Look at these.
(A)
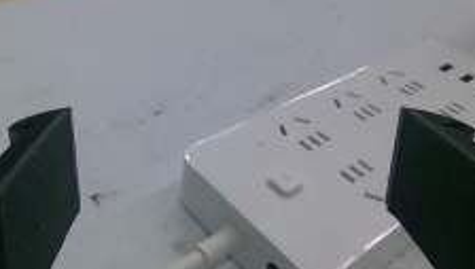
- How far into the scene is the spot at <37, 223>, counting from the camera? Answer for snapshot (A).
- 8.0 cm
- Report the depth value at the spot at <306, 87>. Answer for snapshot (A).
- 31.9 cm
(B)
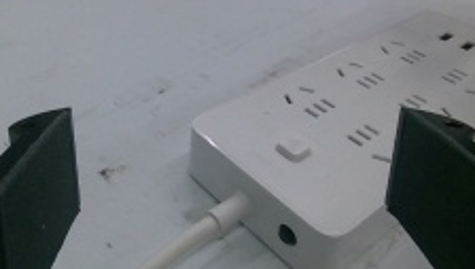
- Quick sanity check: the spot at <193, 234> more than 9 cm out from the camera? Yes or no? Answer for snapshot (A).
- Yes
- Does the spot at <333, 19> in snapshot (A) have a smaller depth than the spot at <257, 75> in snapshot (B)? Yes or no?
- No
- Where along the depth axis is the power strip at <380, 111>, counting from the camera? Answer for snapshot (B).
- 23.2 cm
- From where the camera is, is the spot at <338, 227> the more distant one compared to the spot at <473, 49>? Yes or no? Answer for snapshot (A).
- No
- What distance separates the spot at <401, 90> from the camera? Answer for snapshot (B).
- 24.9 cm
